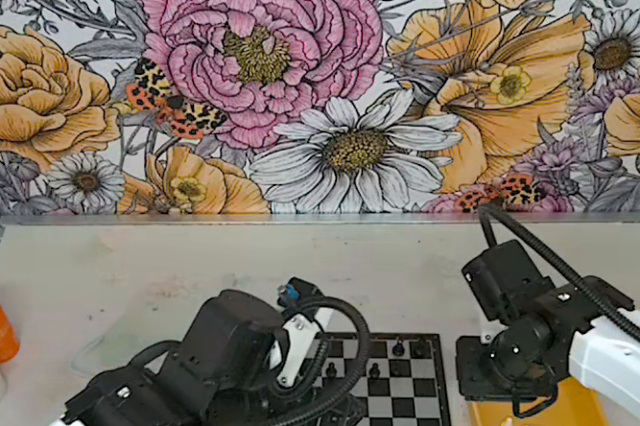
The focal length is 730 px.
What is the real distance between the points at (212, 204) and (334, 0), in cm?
42.5
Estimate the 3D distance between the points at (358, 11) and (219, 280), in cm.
45.5
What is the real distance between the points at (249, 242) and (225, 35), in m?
0.34
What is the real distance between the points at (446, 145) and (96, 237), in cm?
60.3
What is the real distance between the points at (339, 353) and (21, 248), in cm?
57.3
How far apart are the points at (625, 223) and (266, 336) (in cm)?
94.5
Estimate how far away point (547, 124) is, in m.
1.15
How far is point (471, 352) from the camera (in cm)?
79.1
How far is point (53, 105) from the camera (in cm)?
111.7
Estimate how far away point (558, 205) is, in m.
1.29
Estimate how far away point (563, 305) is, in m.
0.62
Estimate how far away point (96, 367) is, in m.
1.06
